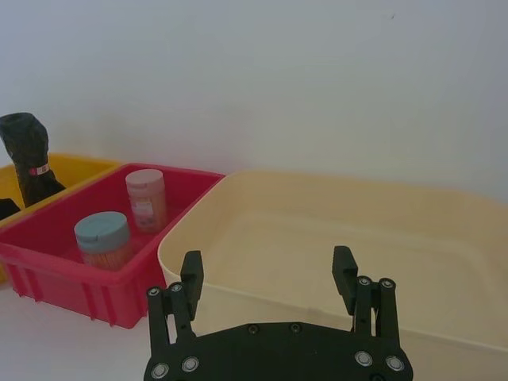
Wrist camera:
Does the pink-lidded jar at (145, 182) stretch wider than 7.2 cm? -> no
